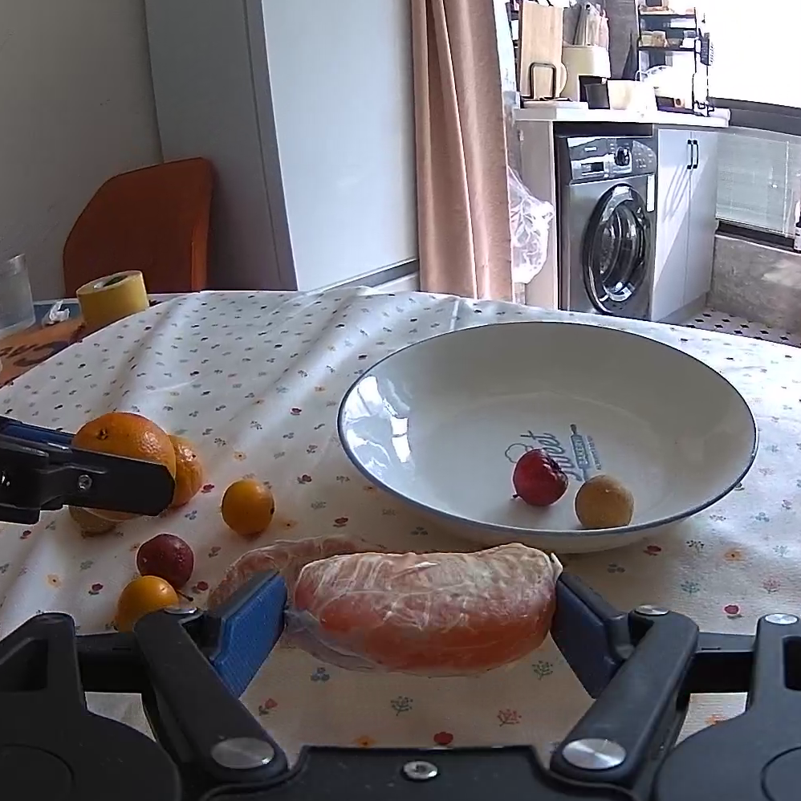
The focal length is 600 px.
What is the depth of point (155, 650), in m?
0.078
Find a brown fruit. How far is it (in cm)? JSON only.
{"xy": [604, 502], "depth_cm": 23.7}
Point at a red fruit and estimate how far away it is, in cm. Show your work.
Pixel: (538, 477)
Endpoints: (518, 460), (557, 500)
Size in the image = √((557 - 518)² + (500 - 460)²) = 56 px
Real size ≈ 2.5 cm
Depth = focal length · real size / size in the image = 600 · 2.5 / 56 = 26.8 cm
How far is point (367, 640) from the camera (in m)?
0.123
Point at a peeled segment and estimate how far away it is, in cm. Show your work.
Pixel: (440, 611)
Endpoints: (287, 620), (553, 605)
Size in the image = √((553 - 287)² + (620 - 605)²) = 266 px
Real size ≈ 5.9 cm
Depth = focal length · real size / size in the image = 600 · 5.9 / 266 = 13.3 cm
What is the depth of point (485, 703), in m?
0.188
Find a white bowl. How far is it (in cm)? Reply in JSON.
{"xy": [440, 423], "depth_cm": 33.4}
